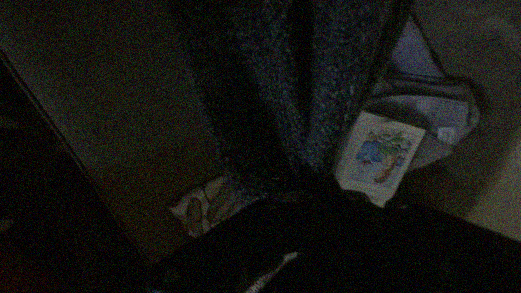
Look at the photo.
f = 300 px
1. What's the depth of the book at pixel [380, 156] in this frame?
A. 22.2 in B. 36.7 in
A
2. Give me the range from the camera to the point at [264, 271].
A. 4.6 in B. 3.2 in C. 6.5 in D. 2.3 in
A
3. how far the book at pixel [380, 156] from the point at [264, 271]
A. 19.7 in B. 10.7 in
A
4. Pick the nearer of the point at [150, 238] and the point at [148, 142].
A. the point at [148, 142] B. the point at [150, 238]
A
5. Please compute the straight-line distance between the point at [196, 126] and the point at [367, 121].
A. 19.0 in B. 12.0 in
B
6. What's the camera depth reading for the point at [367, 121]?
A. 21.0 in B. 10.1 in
A
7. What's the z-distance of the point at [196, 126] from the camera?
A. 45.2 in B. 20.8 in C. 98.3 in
B
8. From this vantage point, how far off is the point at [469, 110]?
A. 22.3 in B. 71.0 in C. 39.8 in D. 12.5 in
A
